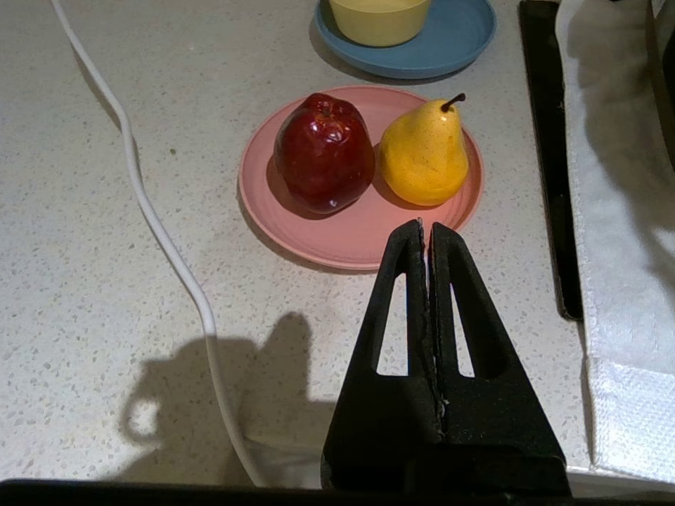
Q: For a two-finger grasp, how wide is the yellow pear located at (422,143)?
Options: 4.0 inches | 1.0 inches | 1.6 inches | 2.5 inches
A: 2.5 inches
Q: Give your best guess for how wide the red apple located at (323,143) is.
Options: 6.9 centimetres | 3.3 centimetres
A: 6.9 centimetres
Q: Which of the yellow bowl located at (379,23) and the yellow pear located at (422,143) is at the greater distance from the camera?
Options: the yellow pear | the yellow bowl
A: the yellow bowl
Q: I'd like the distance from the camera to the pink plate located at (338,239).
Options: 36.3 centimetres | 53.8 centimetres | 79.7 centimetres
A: 36.3 centimetres
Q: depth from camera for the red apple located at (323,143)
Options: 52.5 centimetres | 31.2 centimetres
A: 31.2 centimetres
